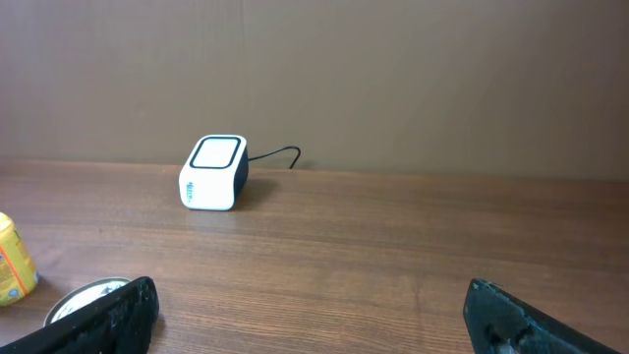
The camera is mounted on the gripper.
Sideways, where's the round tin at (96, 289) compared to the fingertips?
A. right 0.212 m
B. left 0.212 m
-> B. left 0.212 m
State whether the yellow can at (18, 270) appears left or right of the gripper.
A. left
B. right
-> A. left
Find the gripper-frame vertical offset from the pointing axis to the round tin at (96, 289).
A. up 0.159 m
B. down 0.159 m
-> B. down 0.159 m
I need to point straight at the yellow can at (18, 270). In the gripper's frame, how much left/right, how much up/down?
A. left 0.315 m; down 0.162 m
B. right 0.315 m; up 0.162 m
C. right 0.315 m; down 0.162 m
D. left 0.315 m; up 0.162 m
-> A. left 0.315 m; down 0.162 m
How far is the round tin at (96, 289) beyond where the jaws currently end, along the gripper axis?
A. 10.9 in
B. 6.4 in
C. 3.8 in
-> B. 6.4 in
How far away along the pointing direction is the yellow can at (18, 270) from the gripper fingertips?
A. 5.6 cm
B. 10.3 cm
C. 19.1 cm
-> C. 19.1 cm
